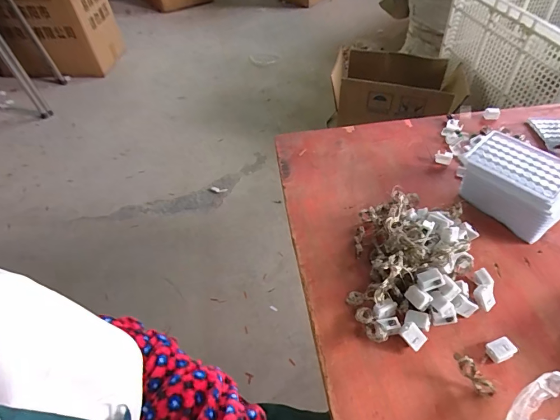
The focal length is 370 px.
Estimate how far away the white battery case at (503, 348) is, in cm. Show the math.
Endpoints: (488, 356), (514, 344)
Real size ~ 3.1 cm
Size in pixels = sqrt((514 - 488)**2 + (356 - 344)**2) = 29 px
Depth = focal length * real size / size in pixels = 370 * 3.1 / 29 = 39.6 cm
